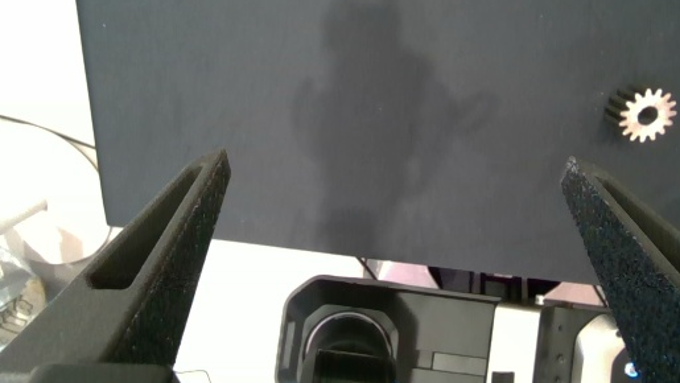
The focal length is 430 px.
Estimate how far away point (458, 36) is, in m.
0.334
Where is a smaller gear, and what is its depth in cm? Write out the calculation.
Position in the image: (641, 112)
Opposite edges: (640, 90), (640, 141)
Size in the image = 141 - 90 = 51 px
Real size ≈ 4.0 cm
Depth = focal length × real size / size in the image = 430 × 4.0 / 51 = 33.7 cm
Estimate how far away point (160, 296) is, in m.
0.080
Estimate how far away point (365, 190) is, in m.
0.386
